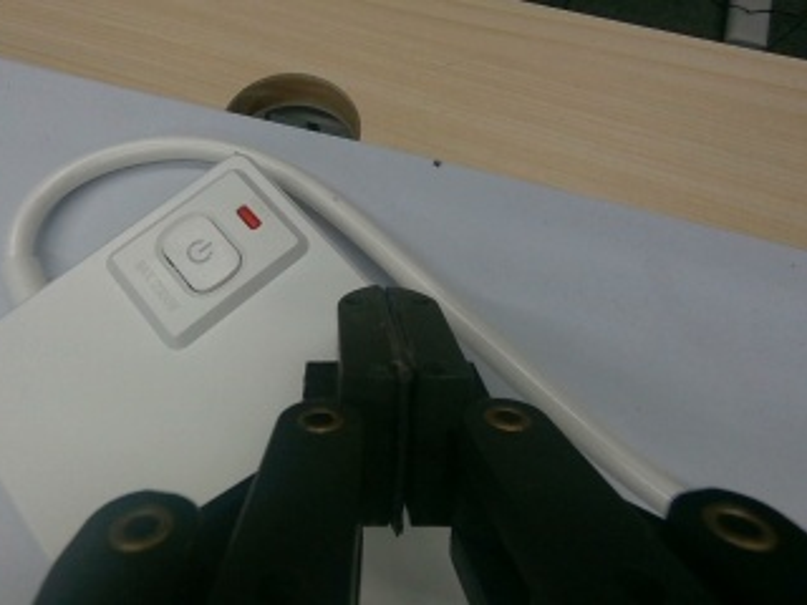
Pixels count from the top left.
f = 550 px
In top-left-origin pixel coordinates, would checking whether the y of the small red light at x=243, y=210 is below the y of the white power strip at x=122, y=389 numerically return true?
Yes
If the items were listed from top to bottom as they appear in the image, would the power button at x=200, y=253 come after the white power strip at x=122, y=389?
No
